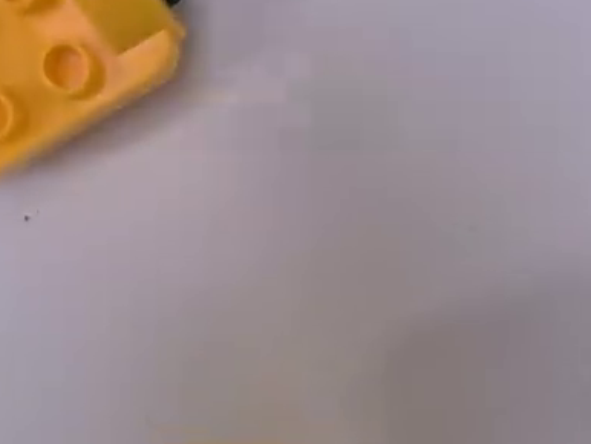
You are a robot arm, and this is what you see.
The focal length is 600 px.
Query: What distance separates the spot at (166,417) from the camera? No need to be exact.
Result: about 13 cm
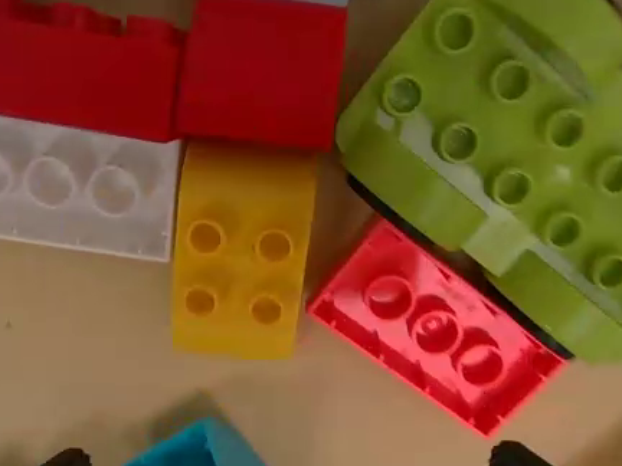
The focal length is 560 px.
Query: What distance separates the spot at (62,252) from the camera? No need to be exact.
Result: about 16 cm
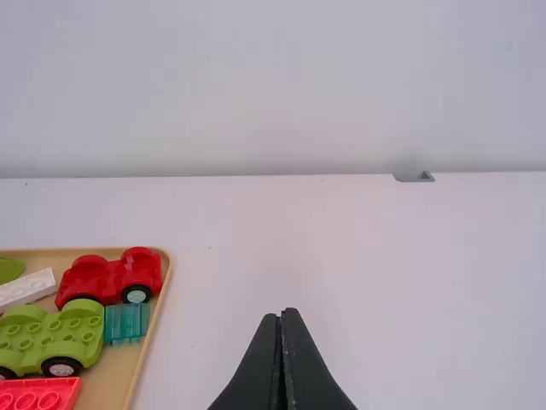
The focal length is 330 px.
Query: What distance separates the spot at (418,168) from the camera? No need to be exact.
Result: about 60 cm
